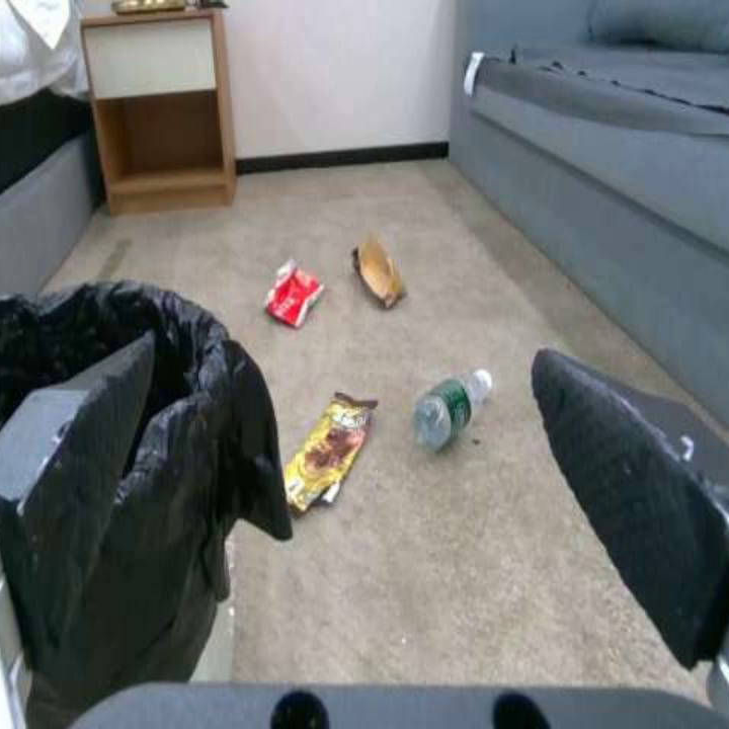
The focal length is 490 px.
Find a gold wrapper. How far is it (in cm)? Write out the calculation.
Pixel: (328, 451)
Edge pixels: (305, 440), (351, 467)
Span in pixels = √((351 − 305)² + (467 − 440)²) = 53 px
Real span ≈ 7.4 cm
Depth = focal length × real span / span in pixels = 490 × 7.4 / 53 = 68.4 cm
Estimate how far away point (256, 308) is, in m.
1.065
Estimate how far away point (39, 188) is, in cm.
122.3
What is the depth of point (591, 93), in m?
0.935
